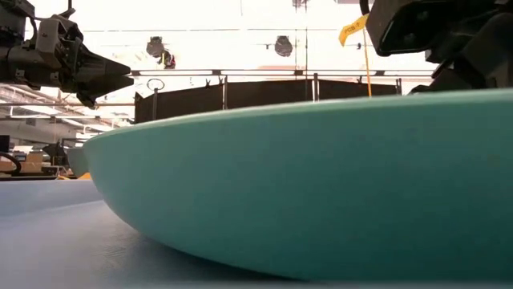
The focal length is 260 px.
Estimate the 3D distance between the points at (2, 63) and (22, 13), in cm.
9.3
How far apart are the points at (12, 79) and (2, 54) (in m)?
0.035
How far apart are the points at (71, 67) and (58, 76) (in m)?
0.043
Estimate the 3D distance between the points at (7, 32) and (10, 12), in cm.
2.9
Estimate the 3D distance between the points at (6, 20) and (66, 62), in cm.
11.8
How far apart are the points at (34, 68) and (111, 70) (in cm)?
10.1
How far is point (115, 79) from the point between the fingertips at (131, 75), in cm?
3.4
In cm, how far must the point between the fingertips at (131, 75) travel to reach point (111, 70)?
3.7
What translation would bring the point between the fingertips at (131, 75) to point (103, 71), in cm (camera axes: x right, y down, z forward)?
-2.2, 0.5, -4.3
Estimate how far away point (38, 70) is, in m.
0.380
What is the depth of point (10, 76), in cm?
37.8
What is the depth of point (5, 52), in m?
0.369
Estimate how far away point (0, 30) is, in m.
0.378
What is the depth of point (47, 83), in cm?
39.7
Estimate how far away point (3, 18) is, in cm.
37.7
